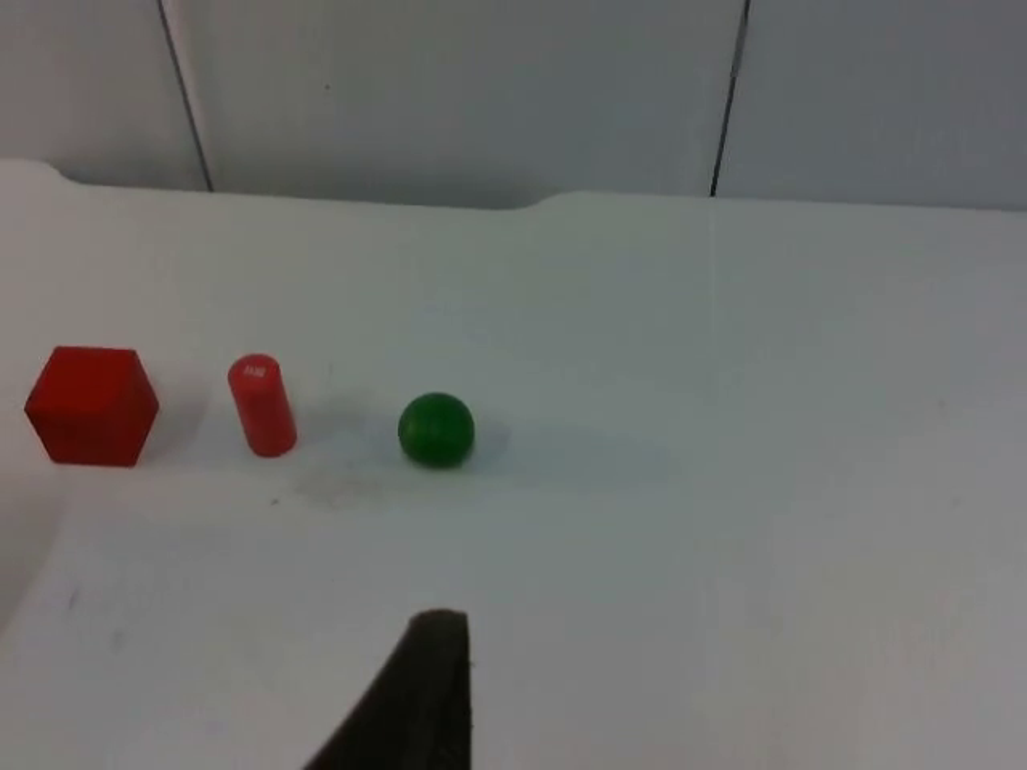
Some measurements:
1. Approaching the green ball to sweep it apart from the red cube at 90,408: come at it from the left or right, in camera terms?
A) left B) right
A
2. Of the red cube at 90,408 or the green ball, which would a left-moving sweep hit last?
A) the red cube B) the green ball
A
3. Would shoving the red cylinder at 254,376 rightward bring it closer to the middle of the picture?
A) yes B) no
A
